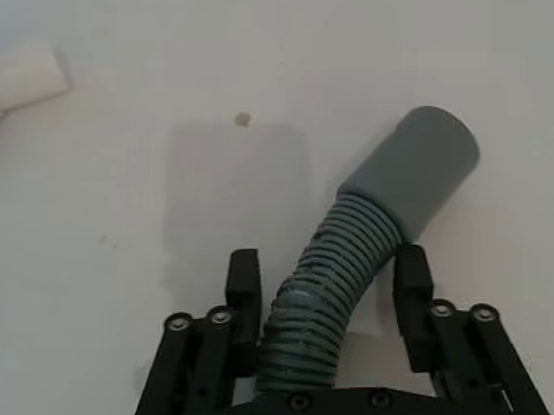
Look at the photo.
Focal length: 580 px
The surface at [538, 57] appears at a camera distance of 0.197 m.
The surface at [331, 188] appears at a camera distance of 0.179 m.
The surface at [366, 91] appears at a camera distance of 0.194 m.
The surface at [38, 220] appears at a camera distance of 0.175 m.
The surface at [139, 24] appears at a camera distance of 0.212 m.
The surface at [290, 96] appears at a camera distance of 0.194 m.
